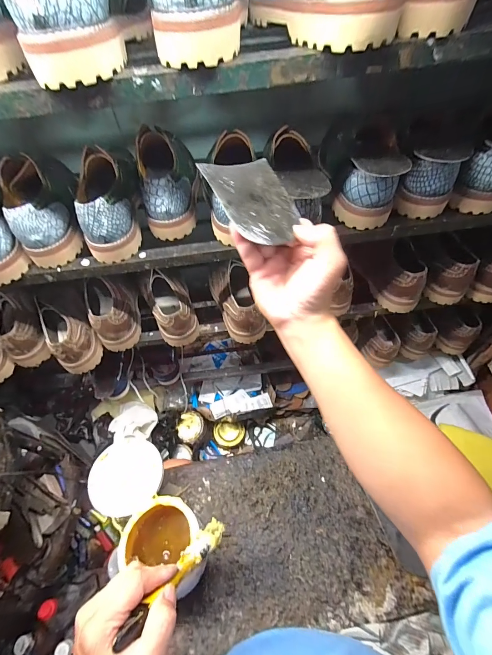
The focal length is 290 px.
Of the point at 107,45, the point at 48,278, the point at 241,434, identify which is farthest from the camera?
the point at 241,434

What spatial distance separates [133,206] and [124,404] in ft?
2.052

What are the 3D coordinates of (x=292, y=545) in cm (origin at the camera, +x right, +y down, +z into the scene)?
(6.8, 32.1, 43.3)

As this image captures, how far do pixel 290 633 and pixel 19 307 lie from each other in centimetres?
74.7

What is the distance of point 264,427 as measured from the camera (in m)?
1.025

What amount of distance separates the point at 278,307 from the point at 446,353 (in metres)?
0.746

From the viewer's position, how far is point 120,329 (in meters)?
0.619

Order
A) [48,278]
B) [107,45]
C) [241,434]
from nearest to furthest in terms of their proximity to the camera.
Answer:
[107,45] < [48,278] < [241,434]

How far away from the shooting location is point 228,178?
0.321 m

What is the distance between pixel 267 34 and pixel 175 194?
0.730 feet

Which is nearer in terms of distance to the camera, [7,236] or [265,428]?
[7,236]

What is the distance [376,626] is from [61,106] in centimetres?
70.7

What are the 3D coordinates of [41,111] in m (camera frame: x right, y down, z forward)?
(-0.215, -0.227, 0.310)

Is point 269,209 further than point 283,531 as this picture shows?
No

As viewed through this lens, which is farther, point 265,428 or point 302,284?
point 265,428

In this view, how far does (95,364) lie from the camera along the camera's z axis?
64.6 cm

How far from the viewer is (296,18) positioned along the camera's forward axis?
30.9 centimetres

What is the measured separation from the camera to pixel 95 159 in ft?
1.513

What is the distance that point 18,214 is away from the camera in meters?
0.417

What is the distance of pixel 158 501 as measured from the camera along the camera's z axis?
0.428m

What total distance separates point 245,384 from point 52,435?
56.1cm

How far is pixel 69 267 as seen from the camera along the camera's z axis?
0.495m

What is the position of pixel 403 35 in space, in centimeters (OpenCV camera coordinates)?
(15.8, -29.4, 29.7)
